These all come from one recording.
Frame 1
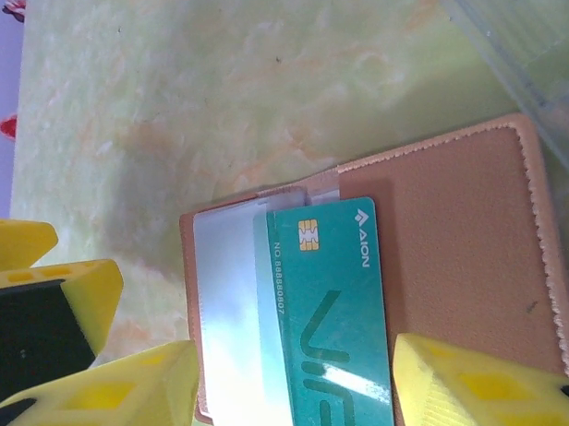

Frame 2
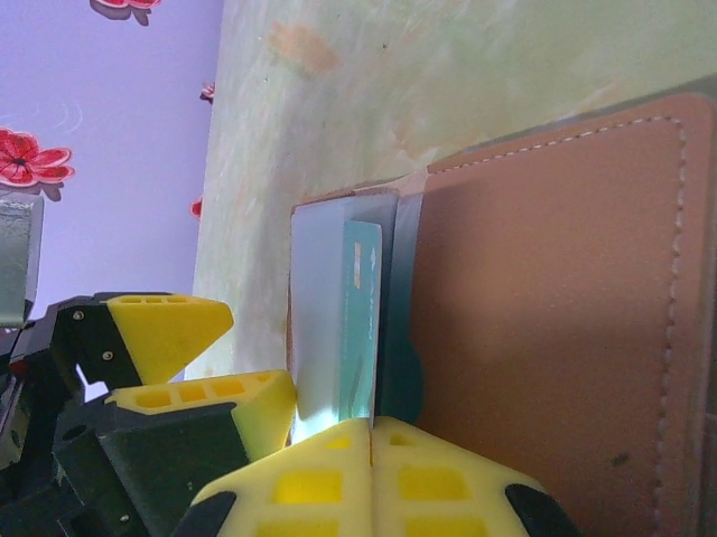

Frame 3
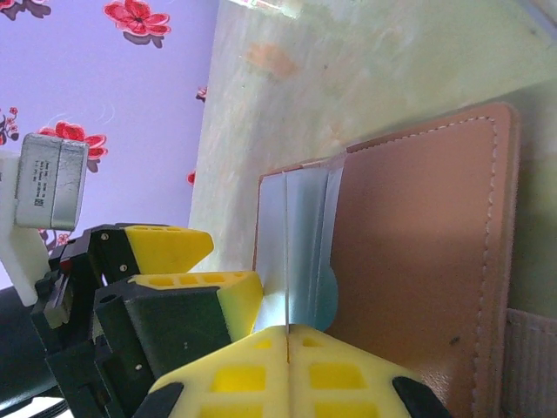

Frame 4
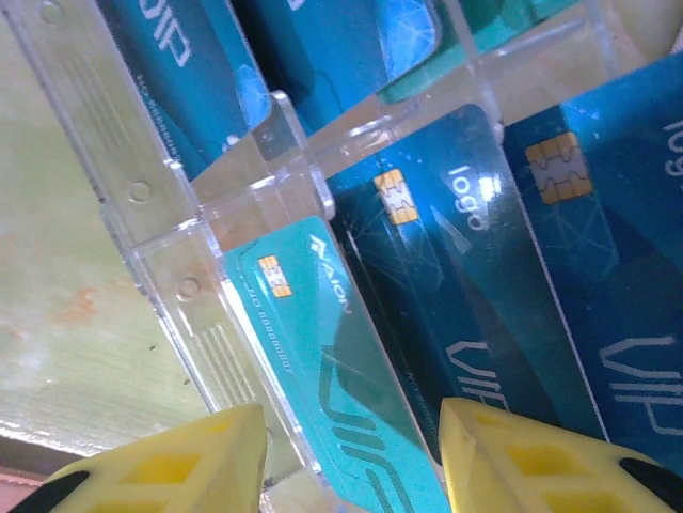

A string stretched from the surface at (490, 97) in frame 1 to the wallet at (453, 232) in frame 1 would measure 0.040 m.
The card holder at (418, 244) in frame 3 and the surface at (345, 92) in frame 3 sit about 0.086 m from each other.
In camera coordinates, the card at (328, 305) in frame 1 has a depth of 0.123 m.
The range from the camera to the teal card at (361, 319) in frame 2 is 0.129 m.
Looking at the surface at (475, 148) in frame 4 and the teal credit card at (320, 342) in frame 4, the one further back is the teal credit card at (320, 342) in frame 4.
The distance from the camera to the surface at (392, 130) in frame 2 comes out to 0.138 m.
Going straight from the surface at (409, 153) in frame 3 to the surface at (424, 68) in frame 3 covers 0.033 m.
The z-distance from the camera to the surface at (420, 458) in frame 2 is 0.073 m.
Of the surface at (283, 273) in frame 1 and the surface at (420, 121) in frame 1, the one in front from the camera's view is the surface at (420, 121) in frame 1.
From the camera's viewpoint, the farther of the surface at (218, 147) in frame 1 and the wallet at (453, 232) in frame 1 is the surface at (218, 147) in frame 1.
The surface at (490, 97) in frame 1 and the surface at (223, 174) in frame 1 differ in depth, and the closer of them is the surface at (490, 97) in frame 1.
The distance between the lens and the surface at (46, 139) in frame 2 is 0.562 m.
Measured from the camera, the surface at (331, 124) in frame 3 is 0.153 m away.
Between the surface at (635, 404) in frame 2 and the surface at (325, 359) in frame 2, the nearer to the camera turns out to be the surface at (635, 404) in frame 2.
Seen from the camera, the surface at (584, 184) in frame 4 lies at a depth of 0.069 m.
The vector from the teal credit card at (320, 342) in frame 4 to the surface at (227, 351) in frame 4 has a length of 0.062 m.
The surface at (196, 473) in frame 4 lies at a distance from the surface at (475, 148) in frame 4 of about 0.069 m.
